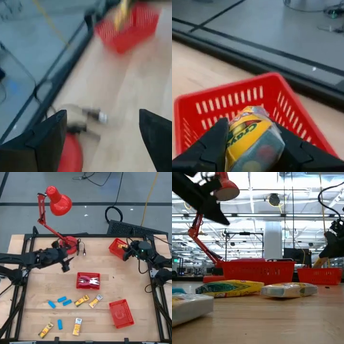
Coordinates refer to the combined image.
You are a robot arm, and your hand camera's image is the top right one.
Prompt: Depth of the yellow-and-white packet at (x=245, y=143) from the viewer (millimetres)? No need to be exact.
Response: From the lens, the yellow-and-white packet at (x=245, y=143) is about 72 millimeters away.

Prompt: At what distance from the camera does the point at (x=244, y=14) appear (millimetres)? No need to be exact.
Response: Relative to the camera, the point at (x=244, y=14) sits at a depth of 2399 millimeters.

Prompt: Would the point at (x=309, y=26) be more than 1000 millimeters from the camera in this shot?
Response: Yes

